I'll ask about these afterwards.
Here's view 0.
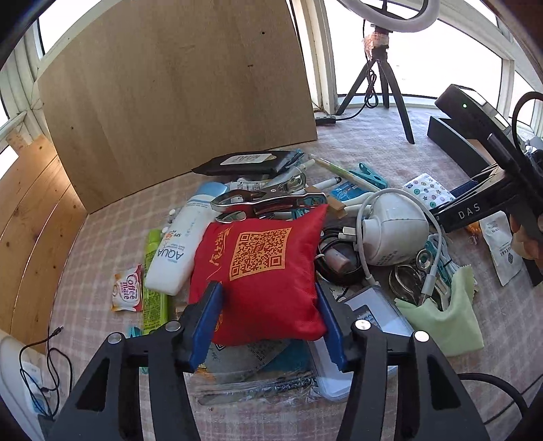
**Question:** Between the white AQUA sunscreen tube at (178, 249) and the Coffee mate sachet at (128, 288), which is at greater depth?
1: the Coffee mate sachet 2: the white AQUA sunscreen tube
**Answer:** 1

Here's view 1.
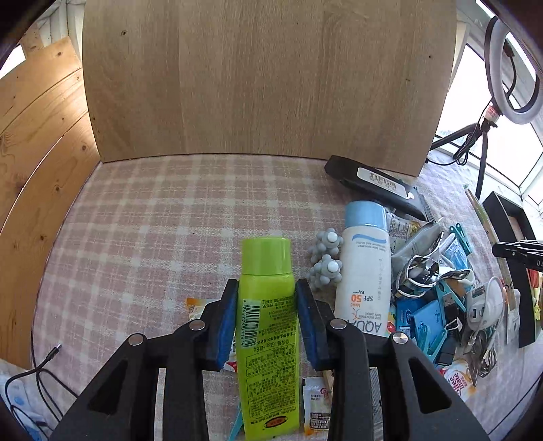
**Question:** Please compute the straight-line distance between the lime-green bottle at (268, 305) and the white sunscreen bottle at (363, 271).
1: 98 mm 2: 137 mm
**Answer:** 1

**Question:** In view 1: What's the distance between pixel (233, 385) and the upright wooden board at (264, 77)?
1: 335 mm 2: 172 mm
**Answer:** 1

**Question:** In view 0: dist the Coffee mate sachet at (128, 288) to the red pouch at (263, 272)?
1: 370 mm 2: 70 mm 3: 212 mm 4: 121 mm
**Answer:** 3

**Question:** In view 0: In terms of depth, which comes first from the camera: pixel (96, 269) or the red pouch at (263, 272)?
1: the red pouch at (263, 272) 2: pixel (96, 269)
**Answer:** 1

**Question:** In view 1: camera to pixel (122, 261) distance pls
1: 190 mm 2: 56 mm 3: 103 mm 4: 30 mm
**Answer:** 1

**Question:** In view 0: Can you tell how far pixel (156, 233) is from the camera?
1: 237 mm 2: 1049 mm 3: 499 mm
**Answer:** 1

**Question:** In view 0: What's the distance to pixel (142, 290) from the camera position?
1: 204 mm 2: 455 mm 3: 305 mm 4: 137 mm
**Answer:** 1

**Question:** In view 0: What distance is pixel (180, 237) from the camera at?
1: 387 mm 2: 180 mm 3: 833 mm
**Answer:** 2

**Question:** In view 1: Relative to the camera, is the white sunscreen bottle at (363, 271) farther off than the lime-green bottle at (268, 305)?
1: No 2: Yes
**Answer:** 2

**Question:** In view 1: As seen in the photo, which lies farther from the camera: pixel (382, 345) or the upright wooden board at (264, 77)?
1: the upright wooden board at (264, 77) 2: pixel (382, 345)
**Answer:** 1

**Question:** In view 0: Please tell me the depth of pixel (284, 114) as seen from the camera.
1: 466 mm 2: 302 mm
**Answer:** 2

